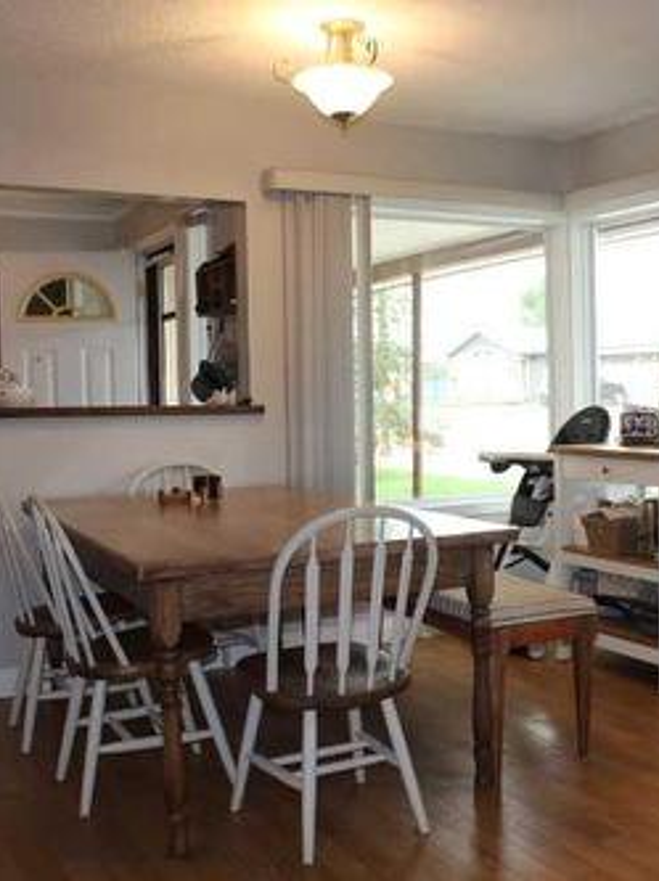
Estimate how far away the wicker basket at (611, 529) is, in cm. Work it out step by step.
Edges: (583, 528), (641, 528)
True size ~ 22.2 cm
Apparent size = 641 - 583 = 58 px
Focal length ~ 1120 px
Distance = focal length * true size / apparent size = 1120 * 22.2 / 58 = 428.7 cm
